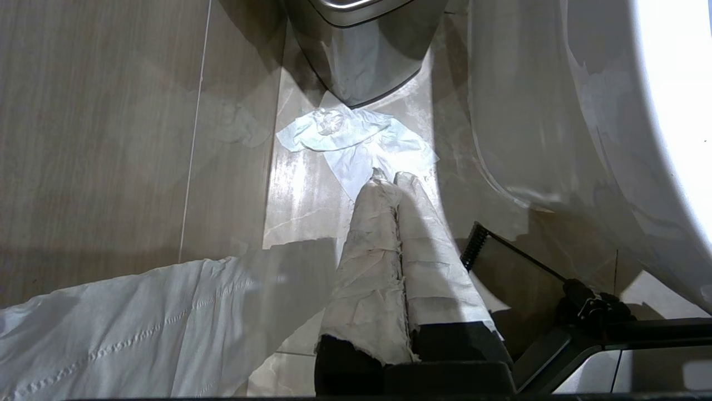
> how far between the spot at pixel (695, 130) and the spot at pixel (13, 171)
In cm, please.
36.9
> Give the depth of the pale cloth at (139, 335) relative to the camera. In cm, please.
12.1
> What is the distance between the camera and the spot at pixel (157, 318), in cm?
13.1
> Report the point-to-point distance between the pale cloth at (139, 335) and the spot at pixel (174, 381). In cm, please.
4.2
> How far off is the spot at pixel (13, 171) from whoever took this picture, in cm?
18.0
